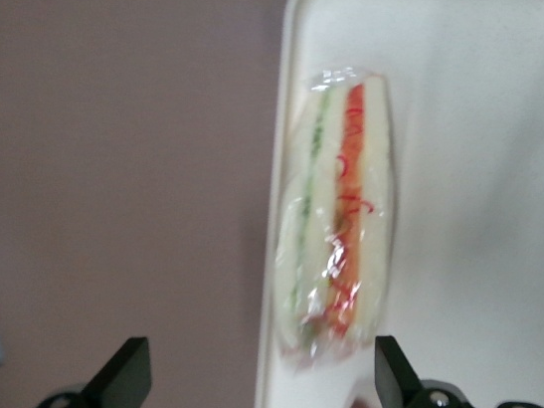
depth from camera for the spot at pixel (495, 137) About 8 inches
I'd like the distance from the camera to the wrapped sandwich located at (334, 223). About 9 inches
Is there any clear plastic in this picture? Yes, there is.
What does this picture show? A sandwich in clear plastic wrap lies on a white tray, with dark gripper fingers at the bottom edge of the view.
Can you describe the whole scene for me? A white tray fills the right side of the view, and a sandwich with white bread and red and green layers rests on it in clear wrapping. To the left is a plain brownish surface. Two black gripper fingers reach in from the bottom, and the image is a little blurry.
